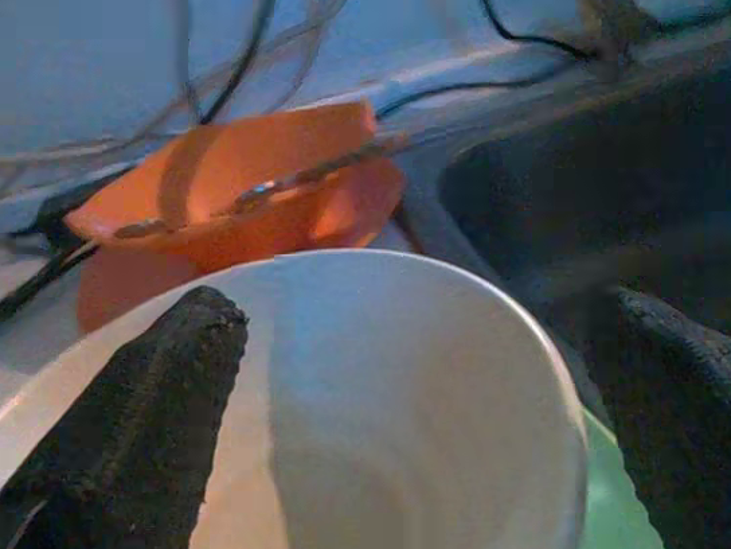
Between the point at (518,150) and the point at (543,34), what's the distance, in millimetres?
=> 133 mm.
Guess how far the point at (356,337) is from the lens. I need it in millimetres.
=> 168 mm.
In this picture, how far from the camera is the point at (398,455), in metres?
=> 0.164 m.
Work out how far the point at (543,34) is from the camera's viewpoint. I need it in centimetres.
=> 49.5 cm.
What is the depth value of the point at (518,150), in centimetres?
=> 44.3 cm.
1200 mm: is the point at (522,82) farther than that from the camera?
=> No.
